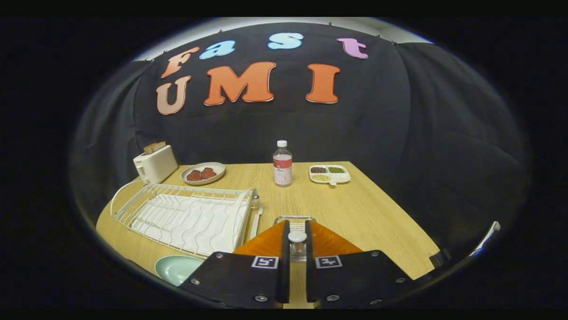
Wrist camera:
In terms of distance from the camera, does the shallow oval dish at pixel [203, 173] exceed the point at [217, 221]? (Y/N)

Y.

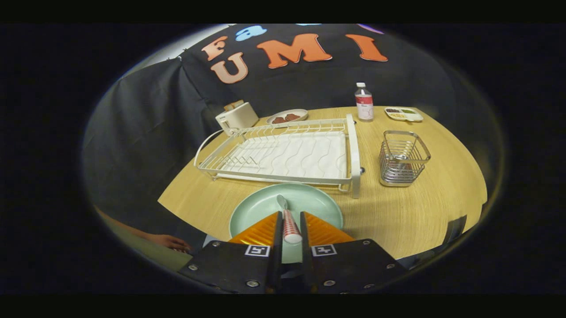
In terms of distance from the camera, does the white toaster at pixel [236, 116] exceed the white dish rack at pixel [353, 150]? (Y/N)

Y.

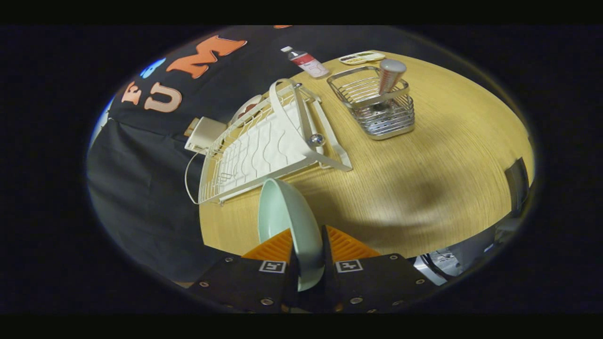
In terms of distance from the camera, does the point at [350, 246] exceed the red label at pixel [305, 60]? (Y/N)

N.

